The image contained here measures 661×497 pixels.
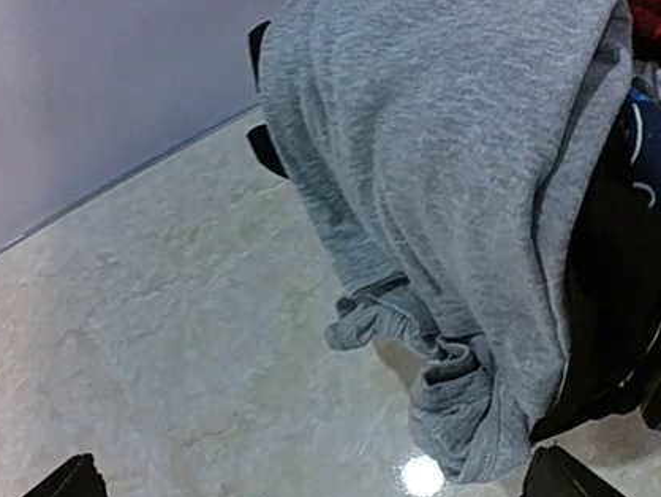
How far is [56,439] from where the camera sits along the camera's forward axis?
495 millimetres

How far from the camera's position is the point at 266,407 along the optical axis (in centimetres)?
42.3

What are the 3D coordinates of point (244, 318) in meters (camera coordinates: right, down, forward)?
(-0.076, 0.063, 0.475)

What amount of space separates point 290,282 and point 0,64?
0.412 meters

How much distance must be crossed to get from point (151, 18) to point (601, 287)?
0.514 m

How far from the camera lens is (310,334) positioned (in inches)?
17.34

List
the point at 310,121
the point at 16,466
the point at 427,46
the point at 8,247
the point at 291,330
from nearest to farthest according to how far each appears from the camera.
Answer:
the point at 427,46 < the point at 310,121 < the point at 291,330 < the point at 16,466 < the point at 8,247

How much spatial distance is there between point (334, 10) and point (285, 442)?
312 millimetres

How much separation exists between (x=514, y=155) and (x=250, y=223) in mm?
390

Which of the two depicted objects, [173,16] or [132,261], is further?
[132,261]

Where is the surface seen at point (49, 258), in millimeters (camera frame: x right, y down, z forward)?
(-369, 18, 647)

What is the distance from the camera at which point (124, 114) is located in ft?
1.984

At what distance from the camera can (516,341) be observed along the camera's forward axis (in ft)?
0.746

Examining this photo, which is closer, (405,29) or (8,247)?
(405,29)

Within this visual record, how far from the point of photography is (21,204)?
2.232ft

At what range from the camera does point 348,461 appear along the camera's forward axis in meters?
0.376

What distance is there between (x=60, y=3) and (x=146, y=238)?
276 mm

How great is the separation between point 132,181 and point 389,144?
1.668 feet

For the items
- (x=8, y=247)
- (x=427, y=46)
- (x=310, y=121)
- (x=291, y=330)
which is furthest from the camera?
(x=8, y=247)

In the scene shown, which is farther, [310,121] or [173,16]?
[173,16]

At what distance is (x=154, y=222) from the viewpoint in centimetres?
59.2

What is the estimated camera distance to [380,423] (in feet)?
1.249

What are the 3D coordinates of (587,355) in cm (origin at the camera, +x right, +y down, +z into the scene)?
(9.9, 4.2, 19.1)
